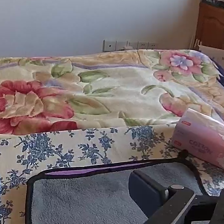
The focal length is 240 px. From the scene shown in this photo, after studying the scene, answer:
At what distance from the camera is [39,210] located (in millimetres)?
325

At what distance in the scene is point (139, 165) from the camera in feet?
1.454

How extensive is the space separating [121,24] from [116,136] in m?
1.324

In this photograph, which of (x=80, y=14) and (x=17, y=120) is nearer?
(x=17, y=120)

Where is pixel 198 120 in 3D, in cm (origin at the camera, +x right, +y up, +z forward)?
(17.4, -1.5, 46.6)

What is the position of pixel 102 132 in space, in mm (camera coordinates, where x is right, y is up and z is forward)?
(-19, -43, 526)

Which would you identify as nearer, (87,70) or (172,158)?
(172,158)

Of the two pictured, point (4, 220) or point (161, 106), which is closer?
point (4, 220)

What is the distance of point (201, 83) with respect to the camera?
2.876 feet

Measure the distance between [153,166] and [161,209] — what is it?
367 millimetres

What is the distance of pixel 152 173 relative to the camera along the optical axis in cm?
42.7

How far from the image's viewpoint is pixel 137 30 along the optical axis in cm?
172.2

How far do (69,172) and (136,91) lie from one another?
1.336 ft

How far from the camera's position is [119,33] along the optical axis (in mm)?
1695

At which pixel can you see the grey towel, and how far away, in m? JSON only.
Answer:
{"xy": [86, 205], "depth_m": 0.351}

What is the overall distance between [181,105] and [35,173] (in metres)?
0.477

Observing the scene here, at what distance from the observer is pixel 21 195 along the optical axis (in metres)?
0.359

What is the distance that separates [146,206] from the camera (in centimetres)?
12.4
